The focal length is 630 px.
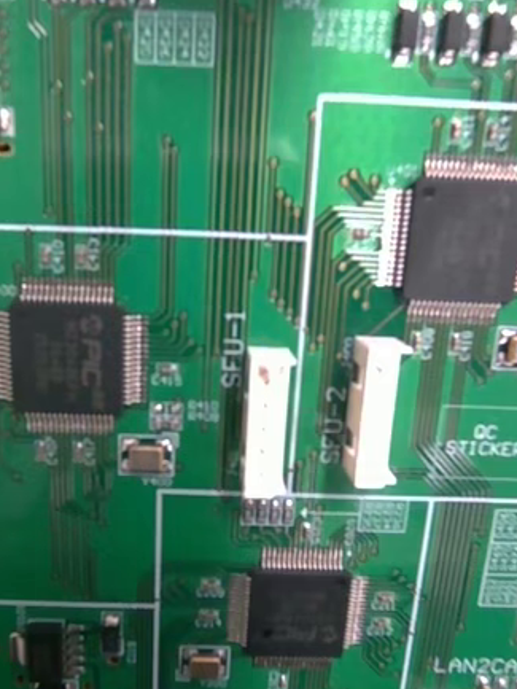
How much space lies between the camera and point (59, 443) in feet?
0.18

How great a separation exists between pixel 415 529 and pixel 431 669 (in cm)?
1.7

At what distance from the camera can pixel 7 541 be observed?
5.7 centimetres

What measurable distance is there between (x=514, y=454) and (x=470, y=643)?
0.069 feet

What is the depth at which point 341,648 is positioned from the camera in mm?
61

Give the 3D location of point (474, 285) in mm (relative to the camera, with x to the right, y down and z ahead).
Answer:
(18, -5, 56)

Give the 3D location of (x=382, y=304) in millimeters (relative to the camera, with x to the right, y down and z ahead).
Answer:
(11, -3, 56)

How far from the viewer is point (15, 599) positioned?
0.06 metres

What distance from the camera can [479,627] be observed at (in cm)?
6.3

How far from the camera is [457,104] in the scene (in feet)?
0.18

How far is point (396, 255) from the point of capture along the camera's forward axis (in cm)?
5.5

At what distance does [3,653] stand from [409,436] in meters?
0.05

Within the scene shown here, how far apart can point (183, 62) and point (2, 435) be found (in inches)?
1.38

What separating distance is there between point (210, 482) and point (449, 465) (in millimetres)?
23

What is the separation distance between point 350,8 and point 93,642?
61mm

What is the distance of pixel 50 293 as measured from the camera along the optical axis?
5.3cm

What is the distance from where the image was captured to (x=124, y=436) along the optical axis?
0.184ft

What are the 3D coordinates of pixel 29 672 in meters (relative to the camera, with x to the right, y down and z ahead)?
(-0.024, 0.034, 0.059)
